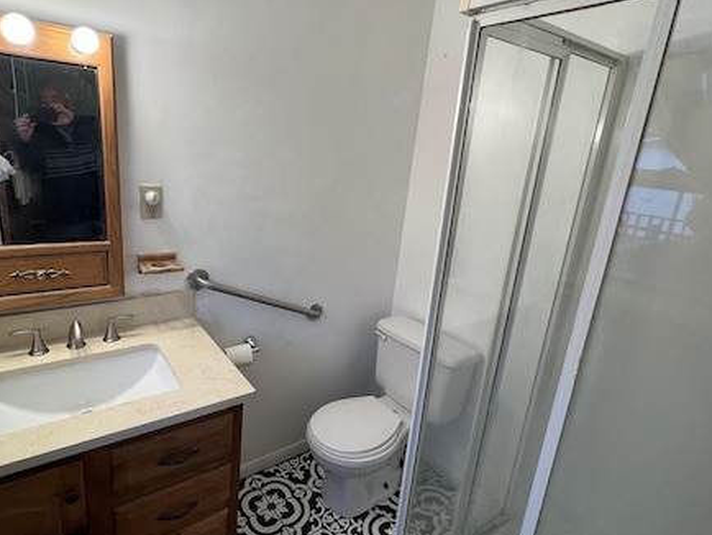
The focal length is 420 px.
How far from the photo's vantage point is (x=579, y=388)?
94cm

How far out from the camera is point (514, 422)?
5.51ft

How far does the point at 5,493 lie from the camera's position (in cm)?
88

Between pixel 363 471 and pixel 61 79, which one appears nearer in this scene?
pixel 61 79

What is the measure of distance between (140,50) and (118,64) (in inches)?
3.3

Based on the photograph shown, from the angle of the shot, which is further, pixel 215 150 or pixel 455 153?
pixel 215 150

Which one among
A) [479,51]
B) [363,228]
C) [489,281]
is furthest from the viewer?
[363,228]

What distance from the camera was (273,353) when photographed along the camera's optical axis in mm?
1890

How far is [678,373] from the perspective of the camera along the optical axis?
1260mm

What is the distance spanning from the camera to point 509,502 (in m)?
1.66

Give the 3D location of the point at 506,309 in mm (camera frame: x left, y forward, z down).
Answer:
(-557, 1622, 155)

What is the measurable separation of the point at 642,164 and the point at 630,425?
89 cm

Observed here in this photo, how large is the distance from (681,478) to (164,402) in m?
1.46

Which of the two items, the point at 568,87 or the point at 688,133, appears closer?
the point at 688,133

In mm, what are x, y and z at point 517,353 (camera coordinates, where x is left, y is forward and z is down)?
(-608, 1652, 326)

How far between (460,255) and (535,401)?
0.67m

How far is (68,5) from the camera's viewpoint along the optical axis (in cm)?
113

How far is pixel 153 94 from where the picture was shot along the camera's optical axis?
51.9 inches

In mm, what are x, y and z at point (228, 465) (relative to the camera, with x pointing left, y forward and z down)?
(390, 1256, 597)

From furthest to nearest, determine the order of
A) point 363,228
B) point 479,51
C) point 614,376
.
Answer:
1. point 363,228
2. point 614,376
3. point 479,51

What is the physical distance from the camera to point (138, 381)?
1.36 metres

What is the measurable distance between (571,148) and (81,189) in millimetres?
1588

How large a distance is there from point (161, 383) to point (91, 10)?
115 cm
